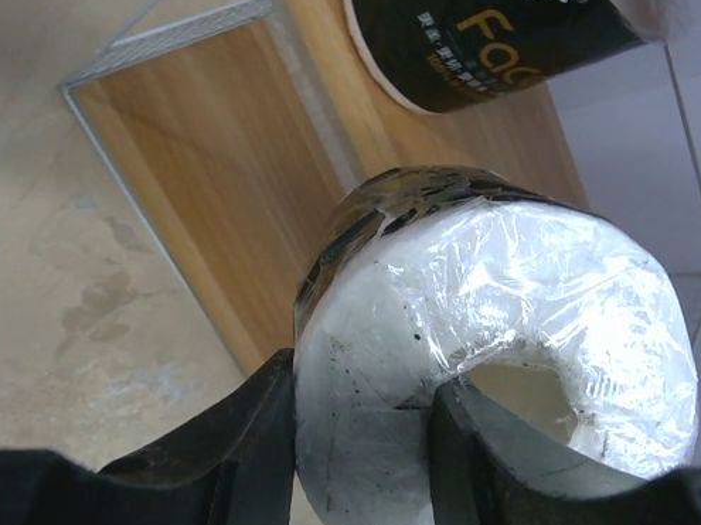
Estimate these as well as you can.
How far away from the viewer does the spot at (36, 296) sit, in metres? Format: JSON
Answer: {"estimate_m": 0.379}
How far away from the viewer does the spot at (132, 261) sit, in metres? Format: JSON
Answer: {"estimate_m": 0.425}
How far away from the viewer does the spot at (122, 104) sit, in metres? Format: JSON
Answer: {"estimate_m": 0.413}
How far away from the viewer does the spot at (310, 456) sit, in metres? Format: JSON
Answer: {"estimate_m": 0.128}
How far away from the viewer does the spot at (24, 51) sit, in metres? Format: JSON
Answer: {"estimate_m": 0.383}
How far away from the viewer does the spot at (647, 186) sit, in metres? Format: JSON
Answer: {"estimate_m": 0.507}
